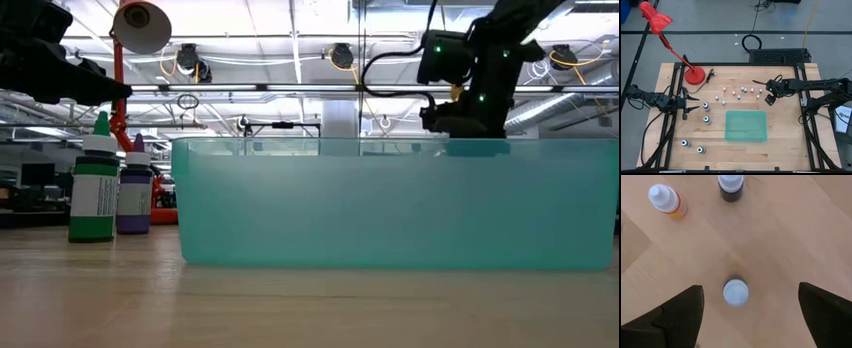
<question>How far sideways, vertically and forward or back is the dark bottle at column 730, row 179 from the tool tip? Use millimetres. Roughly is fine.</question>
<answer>13 mm left, 61 mm up, 37 mm forward</answer>
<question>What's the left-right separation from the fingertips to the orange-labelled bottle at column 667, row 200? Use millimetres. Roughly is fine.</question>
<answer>55 mm left</answer>
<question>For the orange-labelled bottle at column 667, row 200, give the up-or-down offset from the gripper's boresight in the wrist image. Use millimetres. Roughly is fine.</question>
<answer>48 mm up</answer>
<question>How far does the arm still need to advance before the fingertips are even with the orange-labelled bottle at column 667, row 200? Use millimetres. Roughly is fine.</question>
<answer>About 31 mm</answer>
